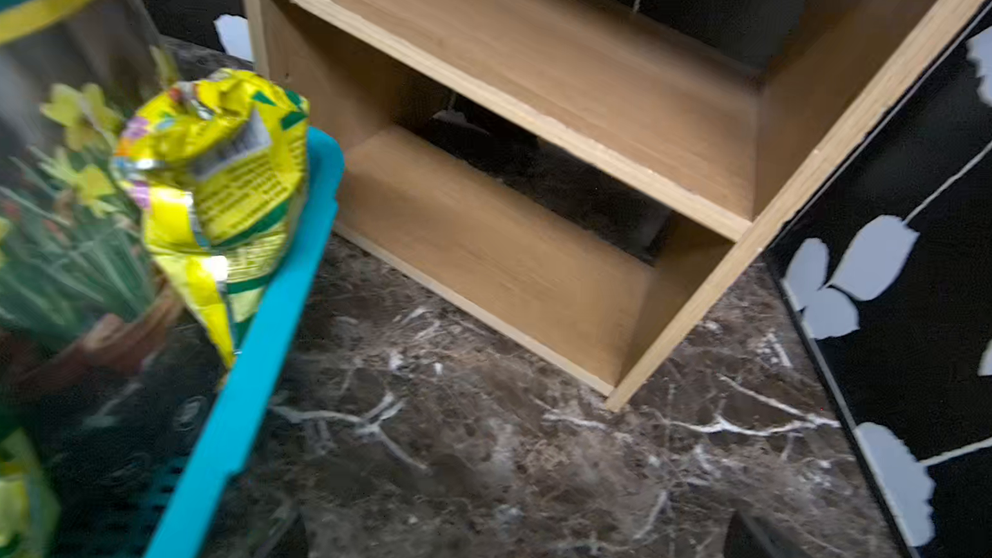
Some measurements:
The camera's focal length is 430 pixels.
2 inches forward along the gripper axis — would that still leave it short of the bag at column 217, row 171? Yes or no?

yes

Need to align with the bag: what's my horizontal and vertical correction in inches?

left: 4.2 / up: 2.1

